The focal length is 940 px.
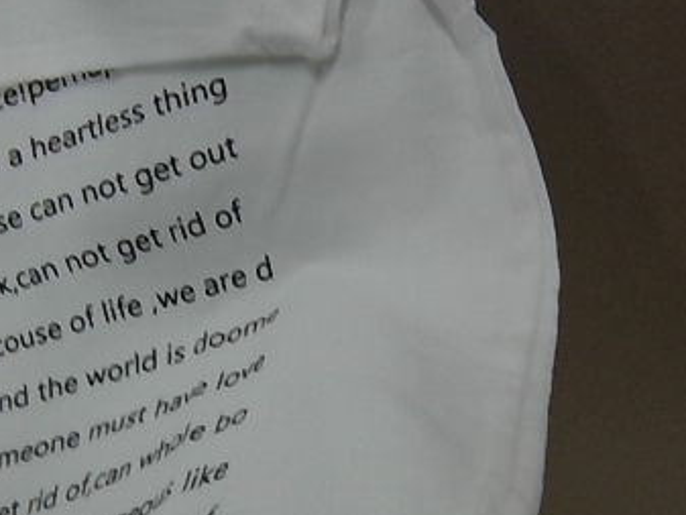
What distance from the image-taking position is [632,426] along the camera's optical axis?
1.060ft

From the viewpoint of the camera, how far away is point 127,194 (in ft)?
0.95

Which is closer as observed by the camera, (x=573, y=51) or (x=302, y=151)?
(x=302, y=151)

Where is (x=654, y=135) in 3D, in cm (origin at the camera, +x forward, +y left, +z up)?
(31.6, -10.3, 4.0)

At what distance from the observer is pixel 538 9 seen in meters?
0.32

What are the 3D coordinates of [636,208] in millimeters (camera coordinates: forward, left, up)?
(319, -98, 16)

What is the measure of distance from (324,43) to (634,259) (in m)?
0.12

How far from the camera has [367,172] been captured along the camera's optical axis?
0.29m

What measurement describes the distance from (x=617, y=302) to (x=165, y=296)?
15.2 cm

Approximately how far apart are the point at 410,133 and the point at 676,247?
0.10 meters

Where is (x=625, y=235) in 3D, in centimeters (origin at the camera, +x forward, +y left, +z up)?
(32.0, -9.6, 0.7)

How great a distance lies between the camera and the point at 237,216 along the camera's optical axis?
0.952 ft

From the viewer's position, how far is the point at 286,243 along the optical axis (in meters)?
0.29

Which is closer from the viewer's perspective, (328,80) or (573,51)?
(328,80)

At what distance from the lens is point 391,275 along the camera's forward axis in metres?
0.28

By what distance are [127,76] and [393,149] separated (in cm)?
8.5

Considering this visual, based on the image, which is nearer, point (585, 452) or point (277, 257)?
point (277, 257)

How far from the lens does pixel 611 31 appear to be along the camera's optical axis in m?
0.32

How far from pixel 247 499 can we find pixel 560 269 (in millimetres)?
143

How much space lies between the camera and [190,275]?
28.5cm

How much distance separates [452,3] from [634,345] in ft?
0.42
